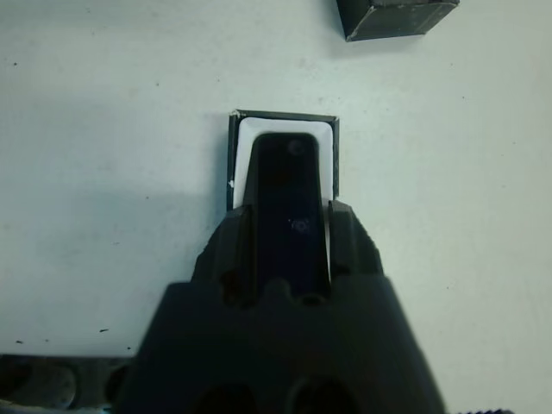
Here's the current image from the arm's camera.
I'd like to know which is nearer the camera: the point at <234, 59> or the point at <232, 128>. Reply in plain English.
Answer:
Depth-wise, of the point at <234, 59> and the point at <232, 128>, the nearer is the point at <232, 128>.
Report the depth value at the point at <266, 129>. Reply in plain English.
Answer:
The point at <266, 129> is at a depth of 111 millimetres.
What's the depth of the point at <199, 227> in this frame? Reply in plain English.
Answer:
Relative to the camera, the point at <199, 227> sits at a depth of 131 millimetres.
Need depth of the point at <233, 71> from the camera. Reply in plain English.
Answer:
Seen from the camera, the point at <233, 71> lies at a depth of 132 millimetres.
